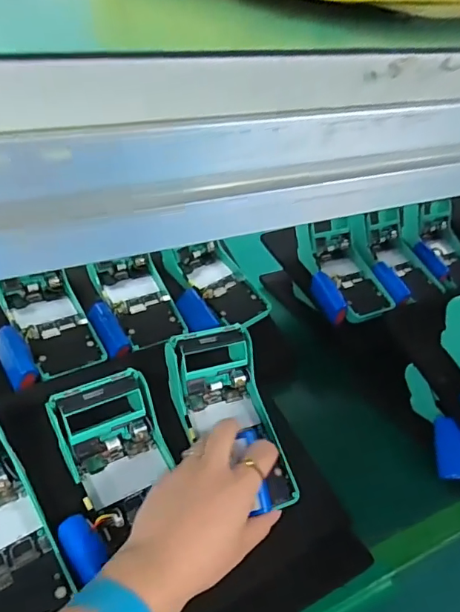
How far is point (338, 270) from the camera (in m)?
0.62
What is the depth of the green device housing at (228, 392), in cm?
42.1
